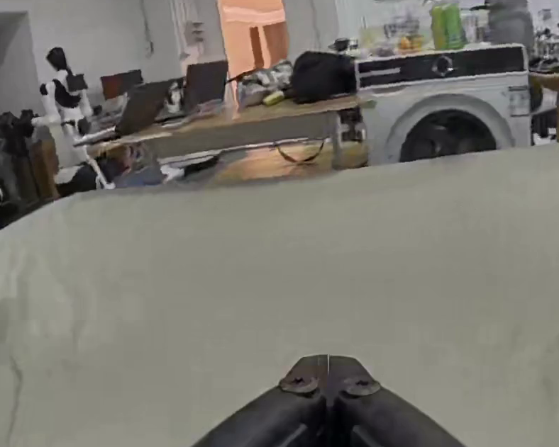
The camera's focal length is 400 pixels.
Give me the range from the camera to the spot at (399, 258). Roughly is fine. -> roughly 56 cm
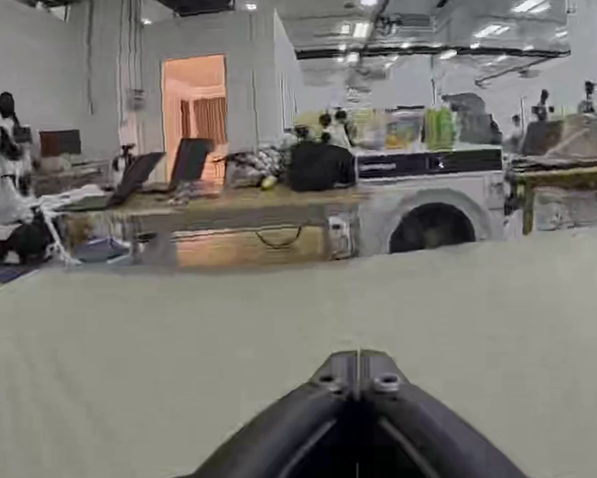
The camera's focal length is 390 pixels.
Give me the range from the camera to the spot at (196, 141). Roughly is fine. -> roughly 160 cm
